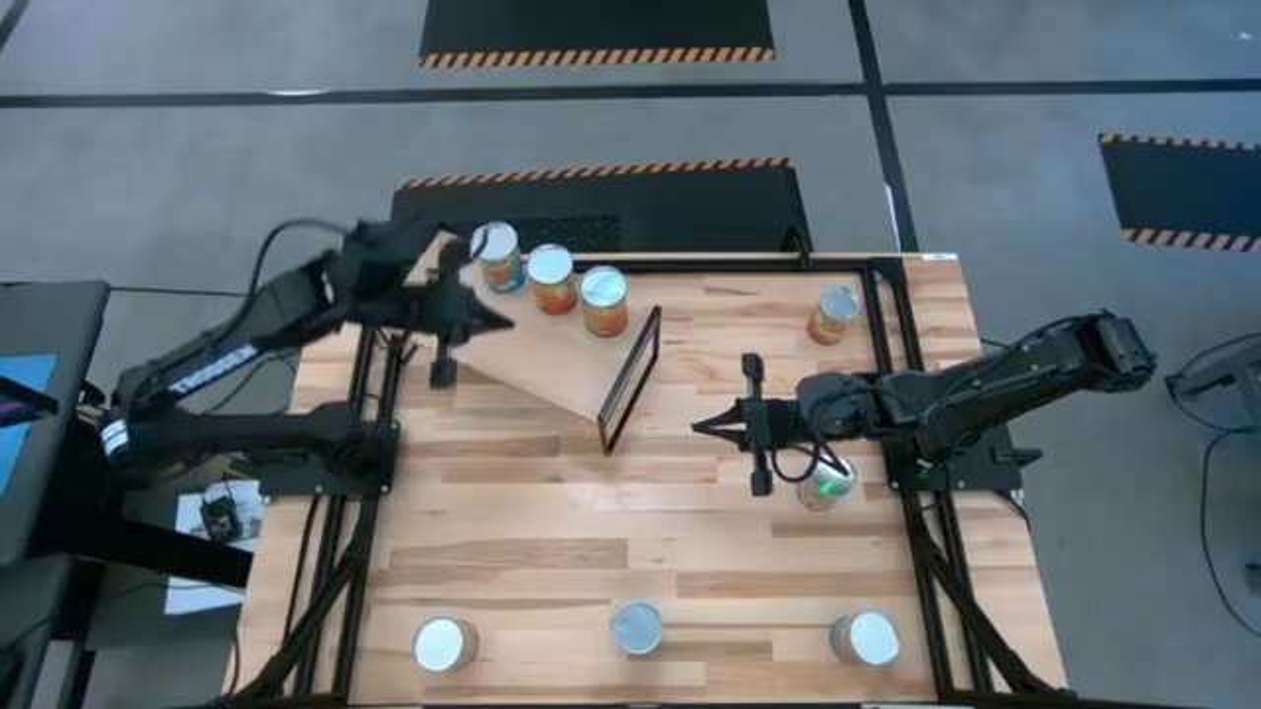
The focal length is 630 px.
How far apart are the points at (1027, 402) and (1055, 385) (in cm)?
4.1
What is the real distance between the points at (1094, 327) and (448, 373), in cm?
74.9
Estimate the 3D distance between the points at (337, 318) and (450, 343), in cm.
13.8
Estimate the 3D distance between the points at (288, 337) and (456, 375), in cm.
18.1
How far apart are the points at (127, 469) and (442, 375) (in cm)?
35.2
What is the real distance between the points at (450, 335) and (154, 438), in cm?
32.9
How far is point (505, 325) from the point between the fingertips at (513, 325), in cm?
1.6
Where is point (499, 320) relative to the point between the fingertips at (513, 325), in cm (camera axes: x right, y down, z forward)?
-1.4, -0.7, -1.9
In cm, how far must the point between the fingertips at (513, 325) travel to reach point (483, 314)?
4.7
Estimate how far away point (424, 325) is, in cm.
73.4
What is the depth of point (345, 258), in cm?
65.7
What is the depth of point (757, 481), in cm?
77.3
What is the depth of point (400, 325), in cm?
73.8
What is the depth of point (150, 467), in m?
0.706
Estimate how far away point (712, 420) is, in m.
0.828
